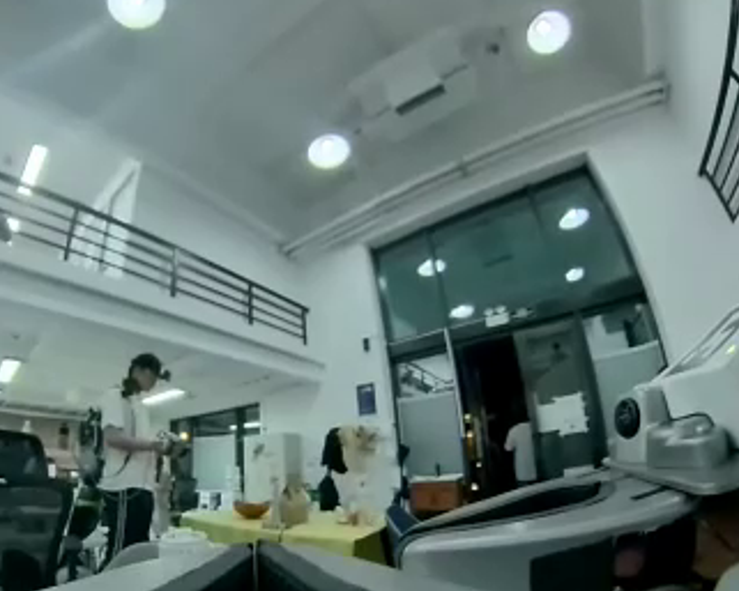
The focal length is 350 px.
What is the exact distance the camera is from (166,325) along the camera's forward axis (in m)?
3.244

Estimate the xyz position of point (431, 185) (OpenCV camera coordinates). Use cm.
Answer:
(99.1, -170.0, 570.0)

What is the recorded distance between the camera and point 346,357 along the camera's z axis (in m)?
5.590

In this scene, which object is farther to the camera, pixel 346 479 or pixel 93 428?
pixel 346 479

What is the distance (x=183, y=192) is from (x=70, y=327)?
9.097ft

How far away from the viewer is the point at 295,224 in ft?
21.523

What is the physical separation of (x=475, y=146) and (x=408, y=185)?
123.2 cm

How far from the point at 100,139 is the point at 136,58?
3.681 feet

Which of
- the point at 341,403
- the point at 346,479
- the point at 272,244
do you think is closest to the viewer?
the point at 346,479

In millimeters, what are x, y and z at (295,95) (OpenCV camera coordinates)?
(-812, -2704, 4496)

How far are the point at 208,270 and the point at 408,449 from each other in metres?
3.695

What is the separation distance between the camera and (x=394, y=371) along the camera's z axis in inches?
216.57

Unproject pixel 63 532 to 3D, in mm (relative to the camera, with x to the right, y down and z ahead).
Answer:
(-940, 751, 648)

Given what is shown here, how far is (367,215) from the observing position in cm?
595.0

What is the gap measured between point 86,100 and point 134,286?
2605 mm

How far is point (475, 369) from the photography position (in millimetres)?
5233

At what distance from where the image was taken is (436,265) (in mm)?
5904

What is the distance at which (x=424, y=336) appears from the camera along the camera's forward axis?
5429 mm

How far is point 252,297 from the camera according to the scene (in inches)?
196.83

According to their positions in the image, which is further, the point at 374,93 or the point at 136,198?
the point at 374,93

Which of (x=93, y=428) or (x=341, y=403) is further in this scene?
(x=341, y=403)

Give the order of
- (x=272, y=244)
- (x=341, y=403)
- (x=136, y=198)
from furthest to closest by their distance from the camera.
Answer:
(x=272, y=244), (x=341, y=403), (x=136, y=198)

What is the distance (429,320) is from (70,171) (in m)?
6.199
